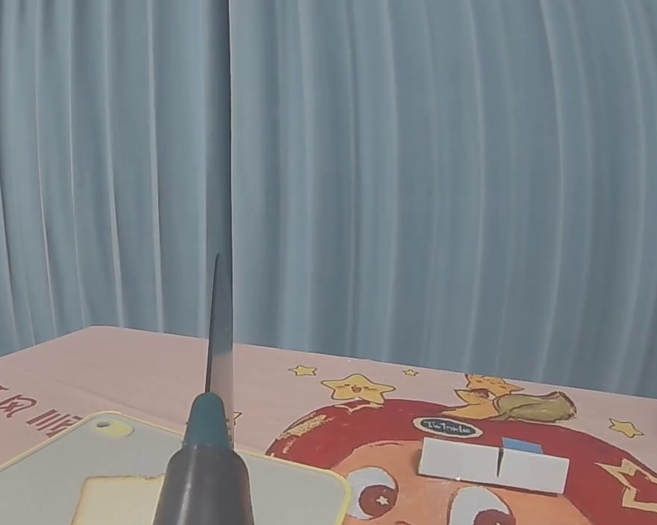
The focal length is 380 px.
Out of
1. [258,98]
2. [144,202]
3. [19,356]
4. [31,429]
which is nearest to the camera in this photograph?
[31,429]

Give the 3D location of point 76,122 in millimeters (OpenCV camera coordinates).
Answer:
(-846, -546, 1165)

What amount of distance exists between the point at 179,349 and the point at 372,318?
600 mm

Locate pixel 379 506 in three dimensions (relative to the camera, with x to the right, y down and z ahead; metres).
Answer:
(0.044, 0.161, 0.235)

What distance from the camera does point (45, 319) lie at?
4.267 feet

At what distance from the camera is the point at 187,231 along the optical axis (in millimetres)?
1092

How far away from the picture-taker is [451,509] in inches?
9.29

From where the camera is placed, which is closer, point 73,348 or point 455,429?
point 455,429

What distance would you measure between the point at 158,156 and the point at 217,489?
1.190m

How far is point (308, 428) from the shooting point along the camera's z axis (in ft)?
1.104

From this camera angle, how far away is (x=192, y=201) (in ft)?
3.530

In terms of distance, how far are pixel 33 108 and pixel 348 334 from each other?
1468mm

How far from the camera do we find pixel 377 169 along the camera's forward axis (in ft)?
3.312

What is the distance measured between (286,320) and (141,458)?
816mm

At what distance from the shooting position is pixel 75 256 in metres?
1.237

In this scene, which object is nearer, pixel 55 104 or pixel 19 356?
pixel 19 356

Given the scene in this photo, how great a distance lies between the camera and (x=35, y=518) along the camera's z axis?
0.524 ft

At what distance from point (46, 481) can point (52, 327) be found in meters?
1.431

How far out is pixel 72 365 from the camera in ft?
1.431

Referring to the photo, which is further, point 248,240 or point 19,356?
point 248,240

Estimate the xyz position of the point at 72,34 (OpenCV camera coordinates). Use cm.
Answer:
(-83.0, -88.0, 111.2)

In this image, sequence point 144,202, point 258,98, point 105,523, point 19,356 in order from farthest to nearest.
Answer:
point 144,202 → point 258,98 → point 19,356 → point 105,523

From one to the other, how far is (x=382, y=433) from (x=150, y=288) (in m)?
1.038
